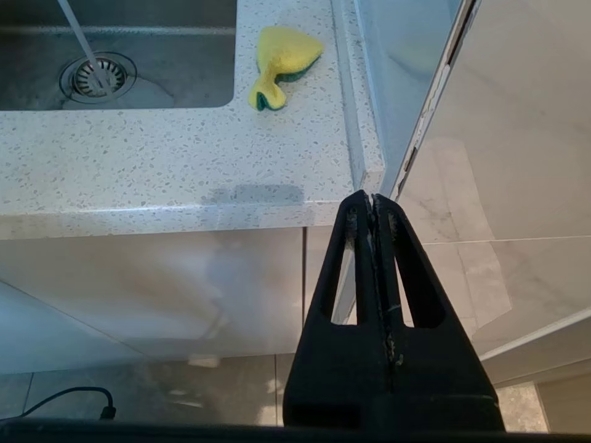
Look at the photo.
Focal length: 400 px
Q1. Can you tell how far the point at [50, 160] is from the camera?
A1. Approximately 31.0 centimeters.

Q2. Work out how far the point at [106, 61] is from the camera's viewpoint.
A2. 68.4 centimeters from the camera.

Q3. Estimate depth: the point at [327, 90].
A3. 34.7 centimeters.

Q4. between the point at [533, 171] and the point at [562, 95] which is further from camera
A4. The point at [533, 171], I'd say.

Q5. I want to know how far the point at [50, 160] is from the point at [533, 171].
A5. The distance is about 34.1 centimeters.

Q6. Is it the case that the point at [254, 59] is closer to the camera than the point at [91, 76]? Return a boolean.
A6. True

